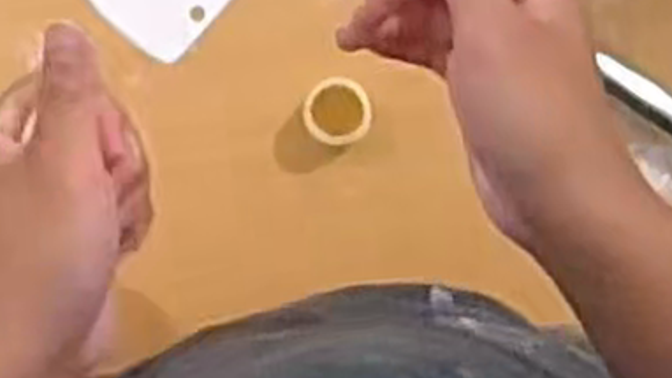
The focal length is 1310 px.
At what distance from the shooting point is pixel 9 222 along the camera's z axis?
469 millimetres

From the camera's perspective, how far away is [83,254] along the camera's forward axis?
0.470 metres

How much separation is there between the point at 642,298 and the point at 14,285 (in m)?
0.229

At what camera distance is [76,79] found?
1.546 feet

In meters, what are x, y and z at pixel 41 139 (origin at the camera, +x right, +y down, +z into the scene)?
(-0.107, -0.018, 0.470)

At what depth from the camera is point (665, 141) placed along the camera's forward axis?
0.790m

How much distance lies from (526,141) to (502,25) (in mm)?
44

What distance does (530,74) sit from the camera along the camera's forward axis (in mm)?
487

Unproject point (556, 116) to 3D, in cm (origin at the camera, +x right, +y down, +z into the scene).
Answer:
(8.1, -2.7, 48.9)

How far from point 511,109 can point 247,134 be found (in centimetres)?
34.0

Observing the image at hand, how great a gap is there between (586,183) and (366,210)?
0.330m

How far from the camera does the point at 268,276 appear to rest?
821 millimetres

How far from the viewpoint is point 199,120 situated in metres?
0.806

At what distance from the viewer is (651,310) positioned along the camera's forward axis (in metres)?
0.496

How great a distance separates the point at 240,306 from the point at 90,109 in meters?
0.360

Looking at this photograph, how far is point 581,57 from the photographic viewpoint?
493 millimetres

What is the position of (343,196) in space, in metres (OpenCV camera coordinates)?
(0.005, 0.004, 0.813)

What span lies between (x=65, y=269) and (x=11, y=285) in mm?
21
